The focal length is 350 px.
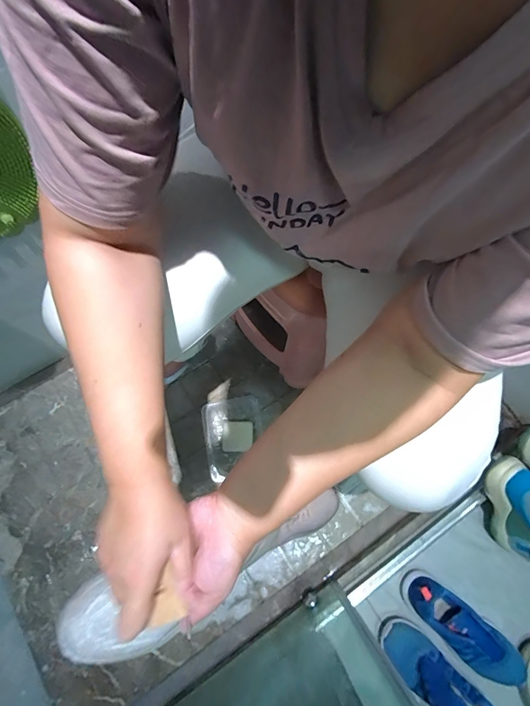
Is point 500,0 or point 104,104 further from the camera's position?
point 104,104

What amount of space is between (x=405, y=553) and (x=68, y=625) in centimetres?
66.5

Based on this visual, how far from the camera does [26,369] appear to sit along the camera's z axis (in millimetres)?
847

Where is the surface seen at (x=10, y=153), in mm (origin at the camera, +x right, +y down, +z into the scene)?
(-326, -255, 443)

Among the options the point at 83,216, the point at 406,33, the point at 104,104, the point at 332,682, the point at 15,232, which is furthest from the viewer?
the point at 332,682

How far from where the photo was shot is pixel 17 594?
0.759 metres

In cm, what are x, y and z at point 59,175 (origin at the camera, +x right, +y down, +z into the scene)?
(-15.0, -13.0, 25.3)

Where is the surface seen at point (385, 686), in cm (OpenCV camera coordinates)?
(24.6, 68.2, 70.9)

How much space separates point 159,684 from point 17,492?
53.2 cm

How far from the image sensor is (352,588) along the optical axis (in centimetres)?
72.7

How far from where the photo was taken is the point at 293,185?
25.6 centimetres

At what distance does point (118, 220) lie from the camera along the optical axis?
10.94 inches

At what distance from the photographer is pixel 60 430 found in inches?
34.06

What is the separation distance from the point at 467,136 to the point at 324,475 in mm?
272

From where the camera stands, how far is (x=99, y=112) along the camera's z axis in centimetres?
21.0

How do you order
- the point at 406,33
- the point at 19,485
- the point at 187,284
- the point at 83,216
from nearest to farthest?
the point at 406,33 → the point at 83,216 → the point at 187,284 → the point at 19,485

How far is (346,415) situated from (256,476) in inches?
4.03

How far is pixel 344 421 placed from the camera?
0.313 m

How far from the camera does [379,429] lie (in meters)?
0.306

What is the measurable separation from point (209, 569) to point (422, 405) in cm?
24.7

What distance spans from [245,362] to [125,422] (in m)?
0.628

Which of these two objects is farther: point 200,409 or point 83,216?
point 200,409
